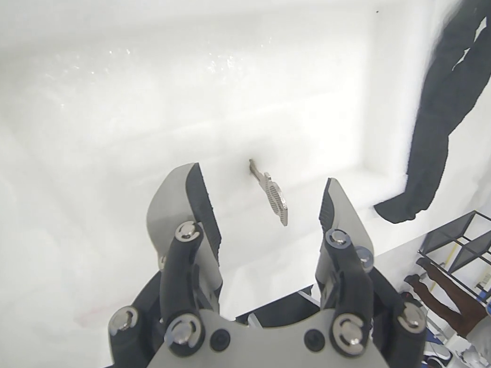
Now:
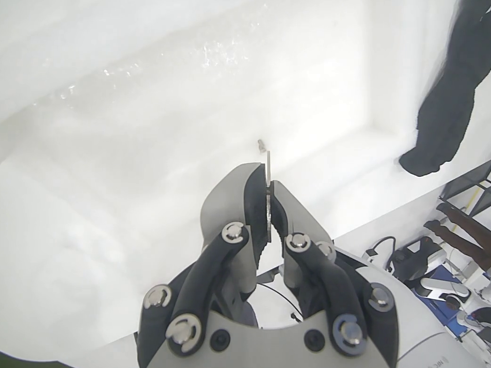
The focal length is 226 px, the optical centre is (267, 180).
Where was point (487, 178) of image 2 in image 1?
[463, 235]
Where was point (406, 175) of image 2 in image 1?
[382, 221]
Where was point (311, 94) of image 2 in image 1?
[276, 120]
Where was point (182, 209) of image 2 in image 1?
[110, 236]
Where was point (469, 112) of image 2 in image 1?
[443, 160]
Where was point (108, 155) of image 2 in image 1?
[20, 156]
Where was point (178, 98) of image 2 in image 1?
[117, 101]
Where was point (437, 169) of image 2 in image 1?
[413, 217]
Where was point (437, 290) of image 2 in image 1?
hidden
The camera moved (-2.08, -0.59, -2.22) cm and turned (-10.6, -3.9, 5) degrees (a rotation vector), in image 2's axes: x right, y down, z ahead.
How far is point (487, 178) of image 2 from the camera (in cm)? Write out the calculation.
Match in image 1: (463, 235)
Lens distortion: too large to triangulate
Depth ≈ 233.8 cm
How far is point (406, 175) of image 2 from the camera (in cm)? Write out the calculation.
Match in image 1: (382, 221)
Lens distortion: small
Corrected for the turn = (382, 221) rotated by (10.6, 3.9, -5) degrees = (402, 168)
Disparity in y = 168 - 175 = -7 px, too small to triangulate
Depth ≈ 31.9 cm
